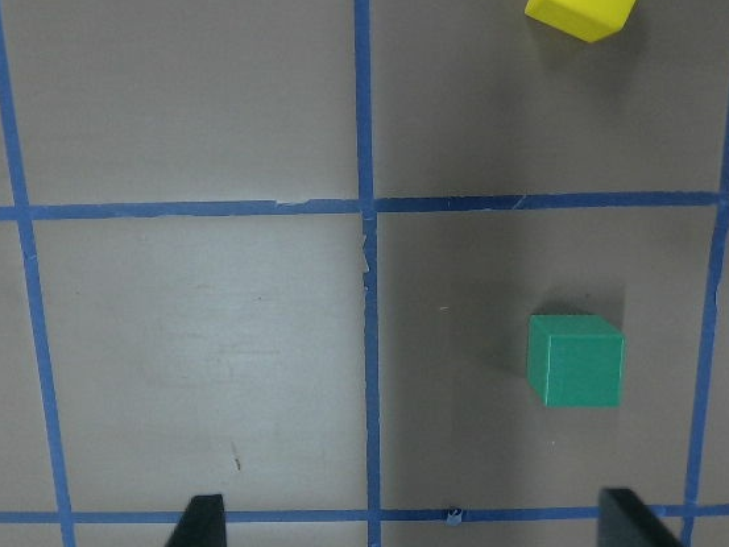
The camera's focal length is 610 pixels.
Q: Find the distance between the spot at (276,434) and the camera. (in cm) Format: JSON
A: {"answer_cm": 45.5}
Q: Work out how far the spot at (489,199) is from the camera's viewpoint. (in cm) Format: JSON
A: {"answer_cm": 41.8}
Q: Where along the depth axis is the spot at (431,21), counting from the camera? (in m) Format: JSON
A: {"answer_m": 0.395}
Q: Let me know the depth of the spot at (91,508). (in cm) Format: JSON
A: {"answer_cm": 47.0}
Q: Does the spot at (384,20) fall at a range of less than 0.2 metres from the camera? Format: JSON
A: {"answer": false}
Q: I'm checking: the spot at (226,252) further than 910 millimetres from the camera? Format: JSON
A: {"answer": false}
